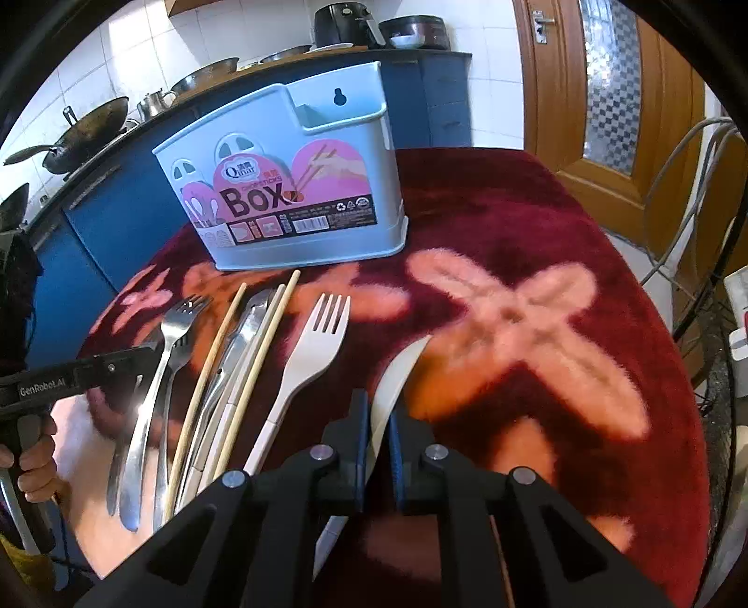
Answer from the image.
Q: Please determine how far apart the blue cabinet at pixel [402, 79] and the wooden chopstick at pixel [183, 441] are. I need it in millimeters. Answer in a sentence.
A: In the real scene, the blue cabinet at pixel [402, 79] and the wooden chopstick at pixel [183, 441] are separated by 1174 mm, point to point.
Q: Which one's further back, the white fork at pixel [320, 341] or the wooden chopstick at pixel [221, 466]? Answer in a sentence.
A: For the white fork at pixel [320, 341] versus the wooden chopstick at pixel [221, 466], the deeper object is the white fork.
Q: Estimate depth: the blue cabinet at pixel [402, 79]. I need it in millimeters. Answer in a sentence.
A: Along the camera's viewing axis, the blue cabinet at pixel [402, 79] is 762 mm out.
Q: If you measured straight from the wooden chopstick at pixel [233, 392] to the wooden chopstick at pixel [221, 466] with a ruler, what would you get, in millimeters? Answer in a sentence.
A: The distance of the wooden chopstick at pixel [233, 392] from the wooden chopstick at pixel [221, 466] is about 41 mm.
